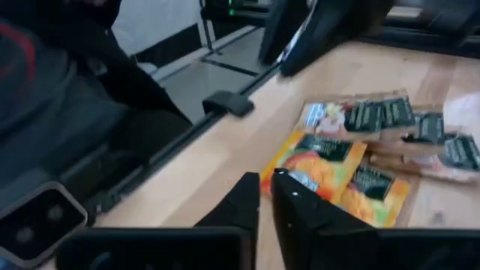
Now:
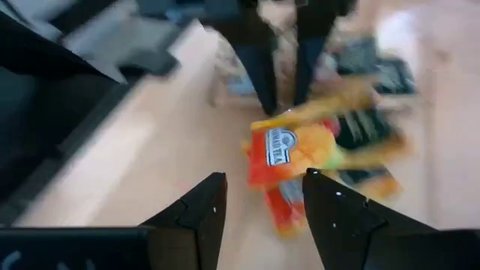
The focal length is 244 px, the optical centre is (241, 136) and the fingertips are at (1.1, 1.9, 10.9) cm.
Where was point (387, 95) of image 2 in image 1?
[453, 168]
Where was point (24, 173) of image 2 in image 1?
[125, 172]
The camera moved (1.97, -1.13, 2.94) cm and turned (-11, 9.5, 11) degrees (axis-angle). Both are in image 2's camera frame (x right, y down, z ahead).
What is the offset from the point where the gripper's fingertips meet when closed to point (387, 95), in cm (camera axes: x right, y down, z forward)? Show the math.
Same point in image 1: (453, 168)
Lens distortion: small
With the camera's turn undone = (453, 168) rotated by (11, -9.5, -11) degrees = (390, 87)
Shift in y = 87 - 95 = -8 px, too small to triangulate
Estimated depth: about 17.4 cm
Right of the camera = (x - centre x) * depth / focal length = (387 - 241) * 17.4 / 244 = 10.4 cm
Down from the camera = (y - centre y) * depth / focal length = (95 - 136) * 17.4 / 244 = -2.9 cm
From the fingertips = (right, down, depth) - fingertips = (10.4, -2.9, 17.4) - (1.1, 1.9, 10.9) = (9.3, -4.8, 6.5) cm
Would closing now pinch that exact spot? no
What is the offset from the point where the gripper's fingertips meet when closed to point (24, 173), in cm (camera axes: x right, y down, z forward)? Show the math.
Same point in image 1: (125, 172)
Lens distortion: small
With the camera's turn undone = (125, 172) rotated by (11, -9.5, -11) degrees = (79, 153)
Shift in x = 79 - 24 = 55 px
Pixels from centre = 79 - 241 = -162 px
Depth = (focal length * move right - pixels from centre * move ahead) / shift = (244 * 1.97 - (-162) * 2.94) / 55 = (480.68 - (-476.28)) / 55 = 956.96 / 55 = 17.4 cm
Right of the camera: about -15.7 cm
Down from the camera: about 2.7 cm
From the fingertips = (right, down, depth) - fingertips = (-15.7, 2.7, 17.4) - (1.1, 1.9, 10.9) = (-16.8, 0.8, 6.5) cm
Would closing now pinch that exact spot? no
